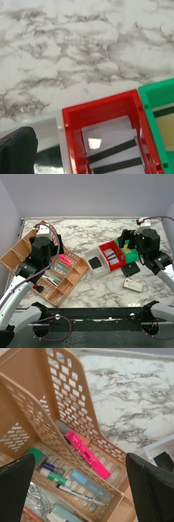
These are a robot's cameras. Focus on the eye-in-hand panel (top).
d(pixel (x=26, y=172), the bins seen at (x=108, y=142)) (centimetres): 31.5
the bins seen at (x=108, y=142) range from camera (centimetres): 44.1
depth to pixel (x=63, y=118) (centimetres): 40.2
lens-to-pixel (x=106, y=129) distance (centimetres): 45.2
measured depth of pixel (x=168, y=16) (centimetres): 54.0
pixel (x=106, y=129) to pixel (x=131, y=161) straight line (centimetres): 6.8
distance from pixel (x=156, y=89) to pixel (x=168, y=16) (centimetres): 22.4
